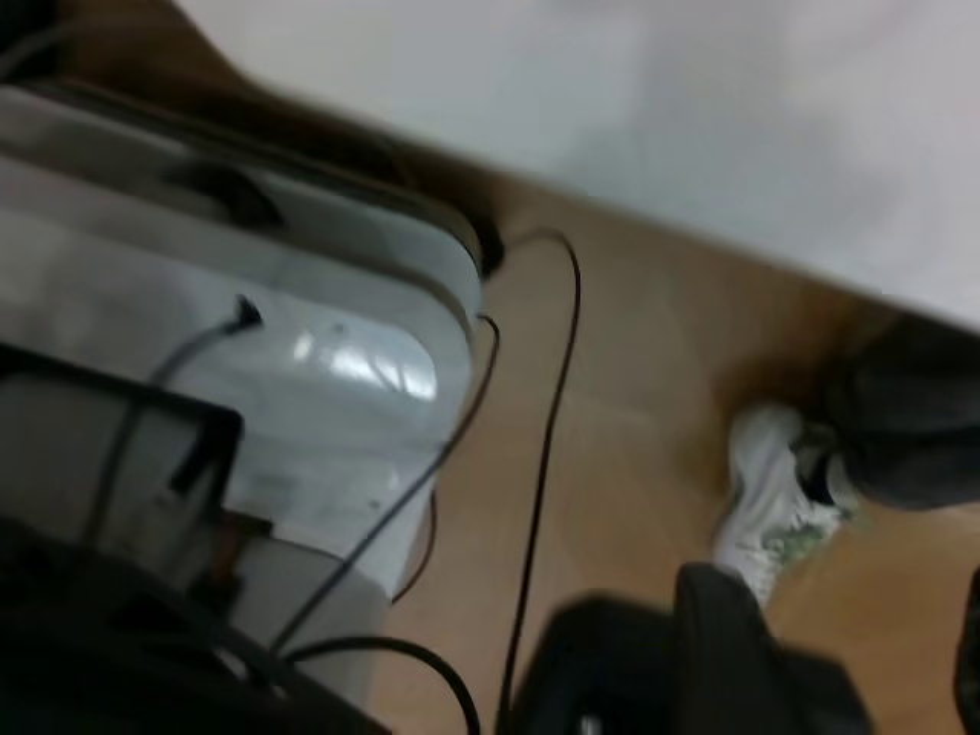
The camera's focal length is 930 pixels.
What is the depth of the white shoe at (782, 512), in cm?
125.3
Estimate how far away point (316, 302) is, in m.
0.728
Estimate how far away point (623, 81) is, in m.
0.359
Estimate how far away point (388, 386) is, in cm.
75.4
